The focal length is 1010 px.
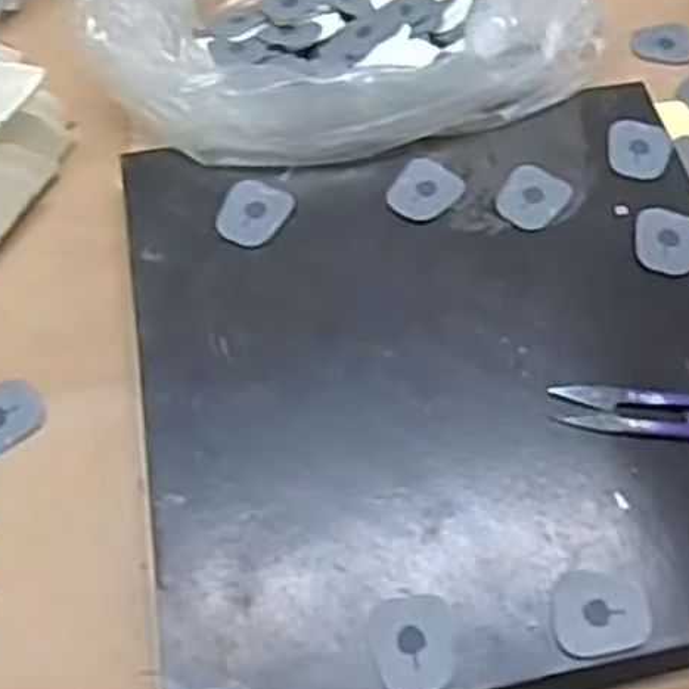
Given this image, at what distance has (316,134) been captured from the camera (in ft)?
1.73

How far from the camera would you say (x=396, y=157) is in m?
0.54

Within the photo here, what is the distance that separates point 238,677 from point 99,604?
7.7 centimetres

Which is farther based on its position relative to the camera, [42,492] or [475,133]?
[475,133]

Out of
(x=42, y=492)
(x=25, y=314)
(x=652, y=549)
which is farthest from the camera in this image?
(x=25, y=314)

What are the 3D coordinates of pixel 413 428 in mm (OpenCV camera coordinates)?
(32, 38, 465)

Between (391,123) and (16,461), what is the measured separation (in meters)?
0.25

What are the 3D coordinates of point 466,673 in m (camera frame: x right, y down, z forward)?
(0.049, 0.130, 0.413)

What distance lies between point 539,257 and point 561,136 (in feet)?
0.27

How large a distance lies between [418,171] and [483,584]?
0.724ft

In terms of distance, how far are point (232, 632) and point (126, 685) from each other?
0.178ft

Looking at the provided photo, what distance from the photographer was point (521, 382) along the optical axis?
0.47 meters

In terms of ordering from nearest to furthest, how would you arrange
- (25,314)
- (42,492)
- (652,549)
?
1. (652,549)
2. (42,492)
3. (25,314)

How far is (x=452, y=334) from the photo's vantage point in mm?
488

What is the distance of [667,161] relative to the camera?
53.6 centimetres

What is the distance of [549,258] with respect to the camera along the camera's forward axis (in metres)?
0.51

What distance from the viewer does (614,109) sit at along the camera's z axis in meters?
0.56

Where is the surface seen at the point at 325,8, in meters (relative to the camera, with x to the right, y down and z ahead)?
(-0.012, -0.208, 0.613)

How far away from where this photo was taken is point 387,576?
1.422ft

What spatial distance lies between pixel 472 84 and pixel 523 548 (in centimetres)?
24.3

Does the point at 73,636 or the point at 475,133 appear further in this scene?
the point at 475,133

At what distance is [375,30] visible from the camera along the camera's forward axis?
60.8cm

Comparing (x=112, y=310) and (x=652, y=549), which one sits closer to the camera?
(x=652, y=549)
